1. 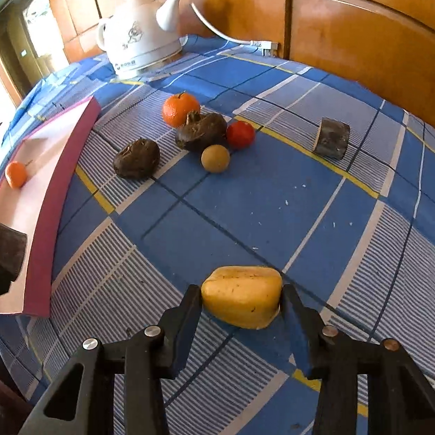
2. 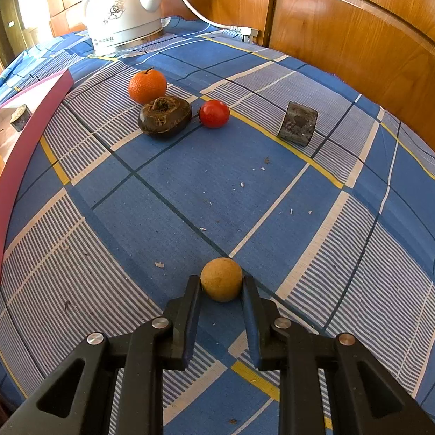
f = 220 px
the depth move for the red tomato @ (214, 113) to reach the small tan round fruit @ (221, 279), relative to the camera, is closer
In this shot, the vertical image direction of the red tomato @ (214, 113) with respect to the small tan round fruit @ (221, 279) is up.
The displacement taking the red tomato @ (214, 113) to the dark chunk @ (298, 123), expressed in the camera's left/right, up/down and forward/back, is 3 inches right, 0 inches down and 0 inches back.
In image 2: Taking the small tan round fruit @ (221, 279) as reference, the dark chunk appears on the right side in the photo.
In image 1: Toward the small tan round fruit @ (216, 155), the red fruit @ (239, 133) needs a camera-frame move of 1 inch left, 1 inch down and 0 inches back.
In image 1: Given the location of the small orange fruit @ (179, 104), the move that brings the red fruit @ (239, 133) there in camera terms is 2 inches left, 2 inches up and 0 inches forward.
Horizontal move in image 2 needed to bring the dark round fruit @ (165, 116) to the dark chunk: right.
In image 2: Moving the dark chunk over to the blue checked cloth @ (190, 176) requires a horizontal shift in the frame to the left.
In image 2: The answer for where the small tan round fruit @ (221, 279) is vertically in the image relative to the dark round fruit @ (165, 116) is down.
